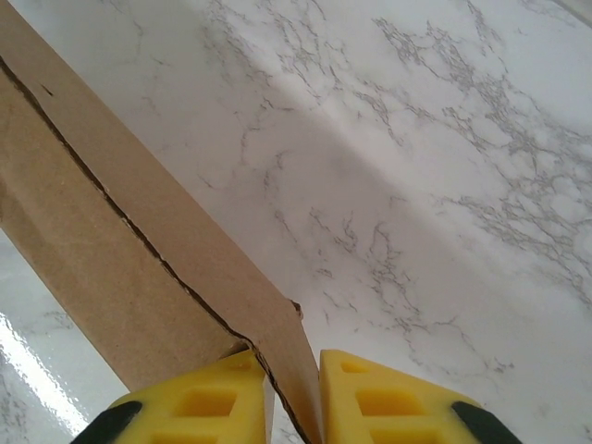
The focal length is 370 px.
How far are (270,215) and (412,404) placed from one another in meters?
0.23

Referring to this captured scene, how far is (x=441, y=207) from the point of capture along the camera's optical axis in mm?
308

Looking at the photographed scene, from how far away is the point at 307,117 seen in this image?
0.32 meters

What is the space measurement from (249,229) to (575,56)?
0.38 metres

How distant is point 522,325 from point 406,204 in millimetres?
130

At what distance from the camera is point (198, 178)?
0.30m

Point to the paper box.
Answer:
(103,268)

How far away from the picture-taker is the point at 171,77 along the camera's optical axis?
324 millimetres

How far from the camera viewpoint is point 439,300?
28.4 centimetres

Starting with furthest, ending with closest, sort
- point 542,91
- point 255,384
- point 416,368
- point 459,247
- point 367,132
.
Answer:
point 542,91 → point 367,132 → point 459,247 → point 416,368 → point 255,384

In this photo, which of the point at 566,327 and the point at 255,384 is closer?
the point at 255,384

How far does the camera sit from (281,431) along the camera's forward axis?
24.8cm

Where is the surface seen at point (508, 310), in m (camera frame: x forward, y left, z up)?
(0.286, -0.168, -0.068)

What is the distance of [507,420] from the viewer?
0.26 m

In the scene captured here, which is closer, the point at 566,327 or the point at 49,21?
the point at 566,327

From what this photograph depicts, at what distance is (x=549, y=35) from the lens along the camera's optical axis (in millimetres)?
375

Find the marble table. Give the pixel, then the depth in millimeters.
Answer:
(416,185), 312 millimeters

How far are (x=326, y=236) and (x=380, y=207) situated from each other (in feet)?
0.17

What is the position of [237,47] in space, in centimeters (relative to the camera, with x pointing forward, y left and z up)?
(33.9, 5.5, 16.6)
